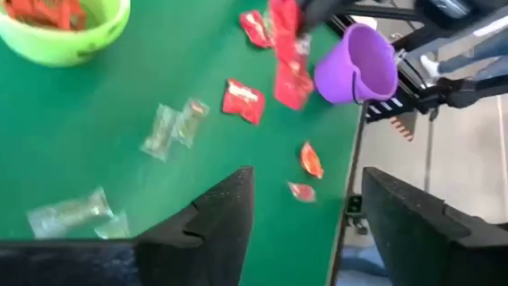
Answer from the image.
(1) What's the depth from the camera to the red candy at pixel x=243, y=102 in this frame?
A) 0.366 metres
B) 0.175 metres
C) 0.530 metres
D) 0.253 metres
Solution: C
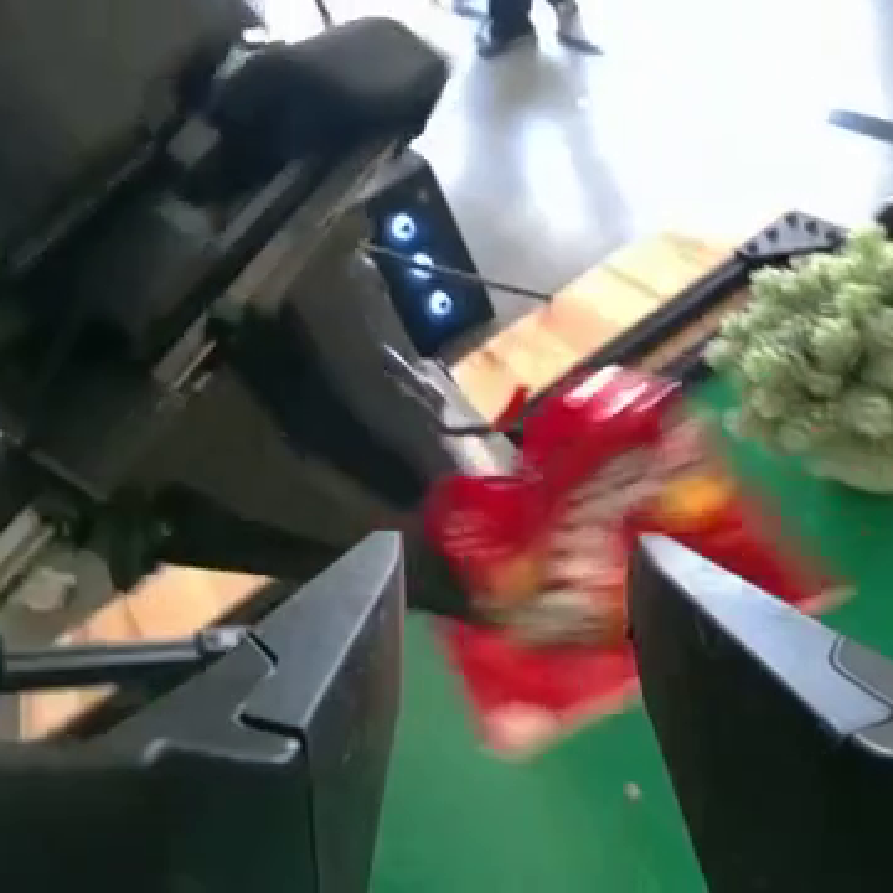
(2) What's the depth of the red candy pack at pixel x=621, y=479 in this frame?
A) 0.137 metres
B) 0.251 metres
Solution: A
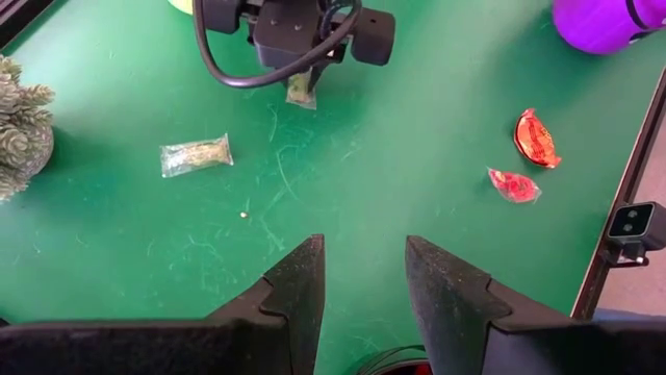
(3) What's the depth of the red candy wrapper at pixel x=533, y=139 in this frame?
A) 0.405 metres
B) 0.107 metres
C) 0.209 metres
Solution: A
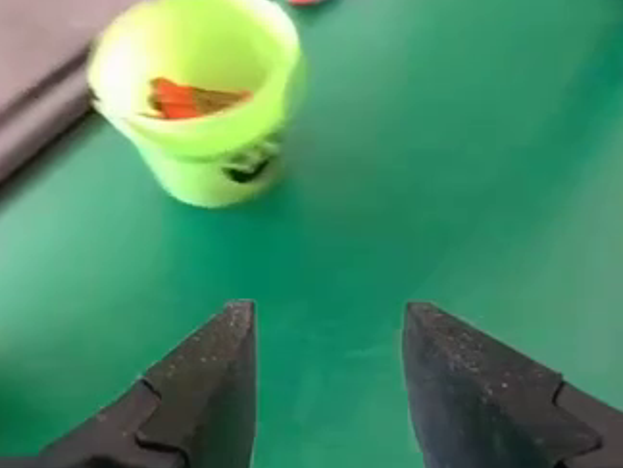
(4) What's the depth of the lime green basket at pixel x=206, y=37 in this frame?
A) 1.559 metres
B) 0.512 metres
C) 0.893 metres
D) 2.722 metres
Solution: B
